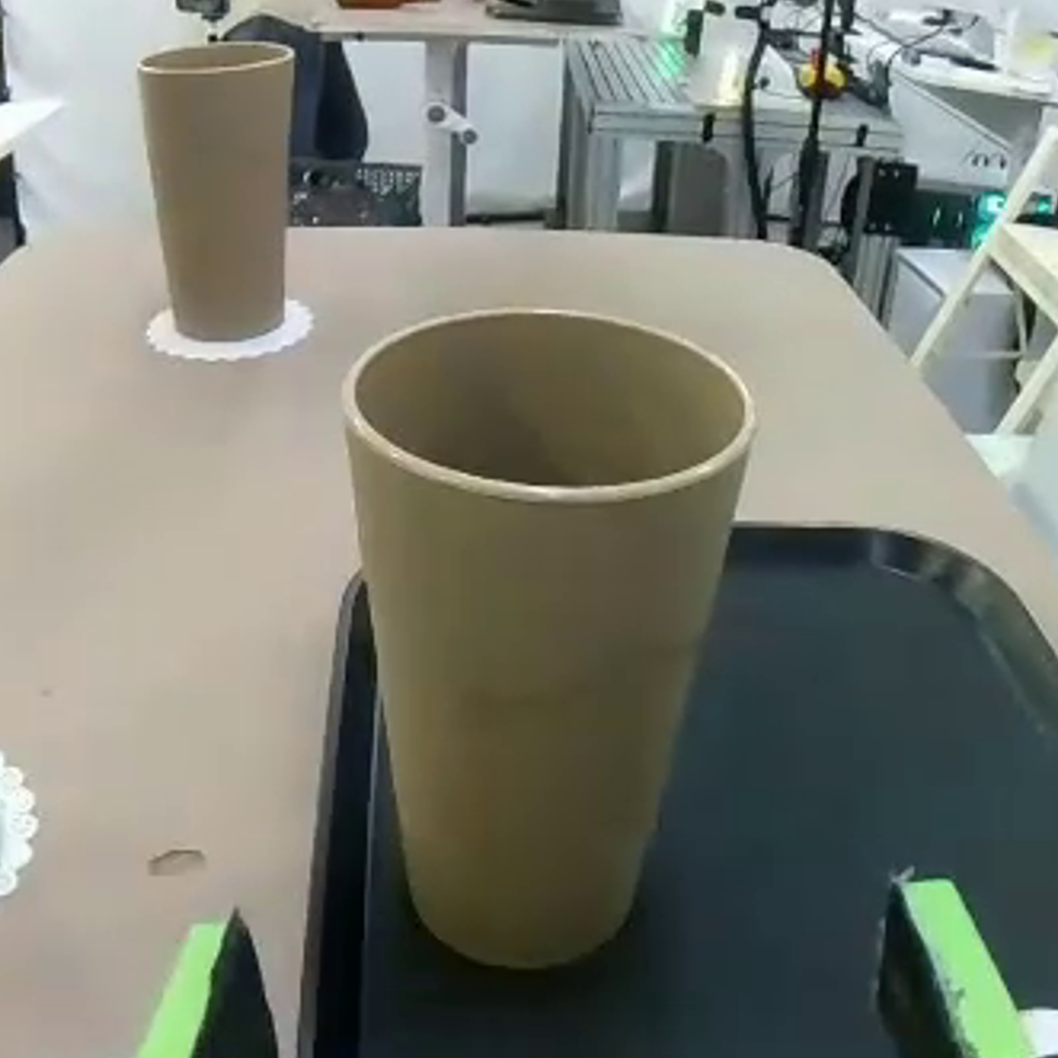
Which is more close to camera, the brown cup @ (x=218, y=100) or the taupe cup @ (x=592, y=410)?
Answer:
taupe cup
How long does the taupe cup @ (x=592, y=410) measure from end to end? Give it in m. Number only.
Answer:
0.170
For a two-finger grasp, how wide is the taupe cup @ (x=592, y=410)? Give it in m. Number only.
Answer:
0.070
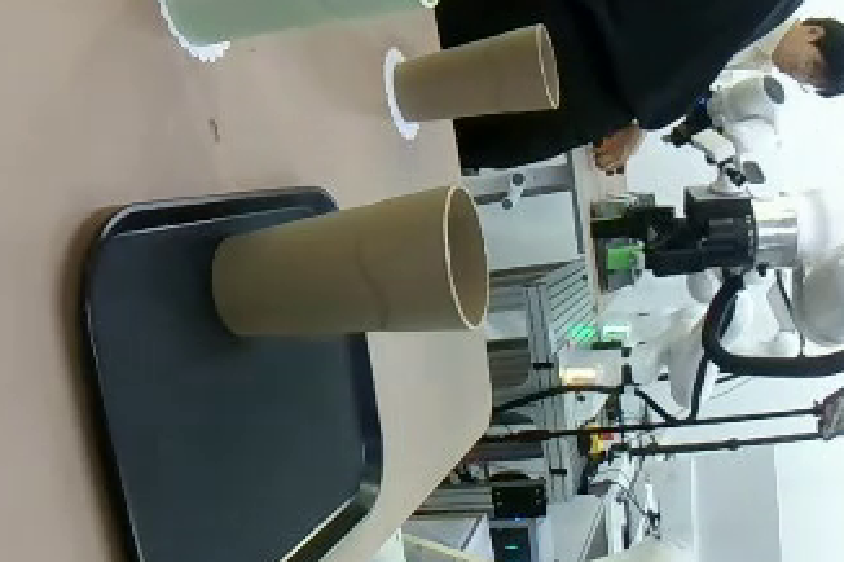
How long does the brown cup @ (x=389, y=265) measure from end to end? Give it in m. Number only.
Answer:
0.169
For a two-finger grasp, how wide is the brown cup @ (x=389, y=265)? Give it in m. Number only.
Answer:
0.072
